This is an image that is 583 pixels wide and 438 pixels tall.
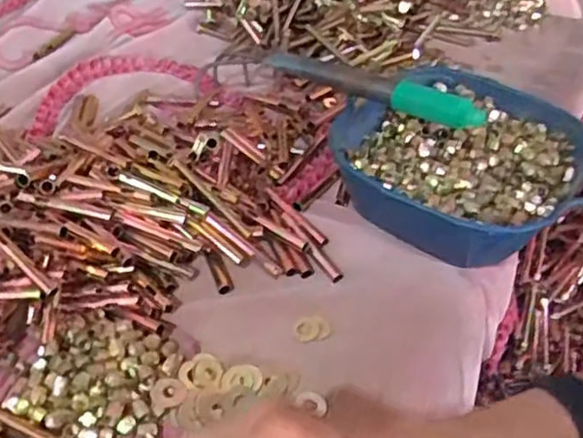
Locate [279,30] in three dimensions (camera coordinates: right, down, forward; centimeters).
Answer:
(-1.6, -25.0, 88.0)

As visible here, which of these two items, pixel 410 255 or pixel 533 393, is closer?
pixel 533 393

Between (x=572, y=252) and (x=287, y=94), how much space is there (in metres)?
0.53

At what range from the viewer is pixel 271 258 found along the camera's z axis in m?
0.59

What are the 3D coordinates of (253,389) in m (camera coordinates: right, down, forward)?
(-0.029, 0.129, 0.501)

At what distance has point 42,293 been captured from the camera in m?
0.51

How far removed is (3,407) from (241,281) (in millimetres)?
212

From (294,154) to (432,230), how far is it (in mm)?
200

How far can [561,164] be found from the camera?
64.2 centimetres

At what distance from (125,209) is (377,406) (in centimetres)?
26.6

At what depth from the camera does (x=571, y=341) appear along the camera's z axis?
102.9 centimetres

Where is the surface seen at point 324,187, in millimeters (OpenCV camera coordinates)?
(34, -33, 685)

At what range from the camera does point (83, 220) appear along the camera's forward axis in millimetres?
561

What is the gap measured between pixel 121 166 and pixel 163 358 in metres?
0.18

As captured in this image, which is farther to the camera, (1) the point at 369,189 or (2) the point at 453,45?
(2) the point at 453,45

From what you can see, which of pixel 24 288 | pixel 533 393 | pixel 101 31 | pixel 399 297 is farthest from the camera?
pixel 101 31

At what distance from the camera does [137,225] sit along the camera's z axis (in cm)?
57.0

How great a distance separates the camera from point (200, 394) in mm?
493

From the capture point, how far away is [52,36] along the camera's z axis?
88.2 centimetres

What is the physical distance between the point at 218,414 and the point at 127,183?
217 mm

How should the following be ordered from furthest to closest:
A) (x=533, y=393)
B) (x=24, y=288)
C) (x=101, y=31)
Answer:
1. (x=101, y=31)
2. (x=24, y=288)
3. (x=533, y=393)

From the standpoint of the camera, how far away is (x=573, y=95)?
939 mm

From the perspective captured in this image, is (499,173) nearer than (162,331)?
No
